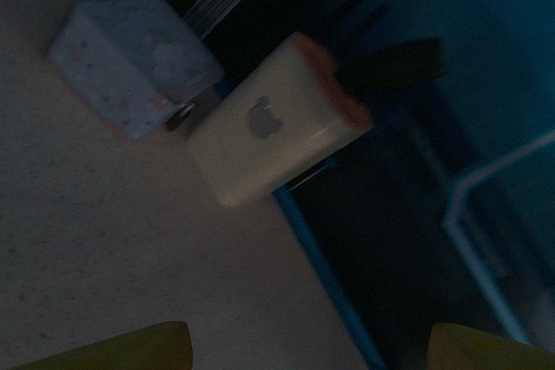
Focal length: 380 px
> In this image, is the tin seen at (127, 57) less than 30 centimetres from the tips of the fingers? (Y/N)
N
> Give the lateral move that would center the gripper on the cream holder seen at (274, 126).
Roughly 4.2 centimetres left.
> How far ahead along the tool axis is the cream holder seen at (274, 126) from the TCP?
The cream holder seen at (274, 126) is 36.8 centimetres ahead.
